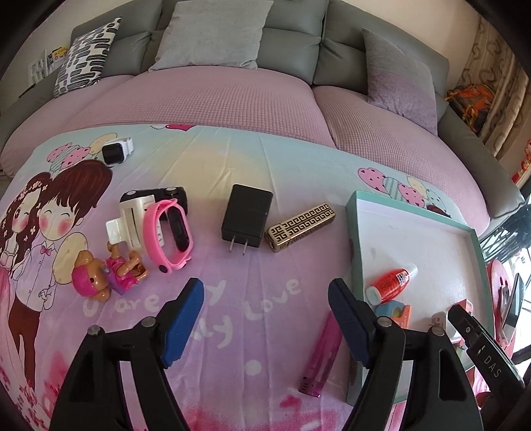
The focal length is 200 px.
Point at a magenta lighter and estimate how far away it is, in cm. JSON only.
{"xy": [320, 358], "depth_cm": 14.0}
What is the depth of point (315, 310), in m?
0.171
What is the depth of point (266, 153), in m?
0.275
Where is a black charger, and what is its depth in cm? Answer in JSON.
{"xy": [246, 217], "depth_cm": 18.6}
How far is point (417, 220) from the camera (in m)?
0.238
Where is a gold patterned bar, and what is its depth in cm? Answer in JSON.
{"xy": [300, 227], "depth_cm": 20.0}
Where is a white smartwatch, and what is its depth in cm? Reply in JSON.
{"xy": [116, 151], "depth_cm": 21.7}
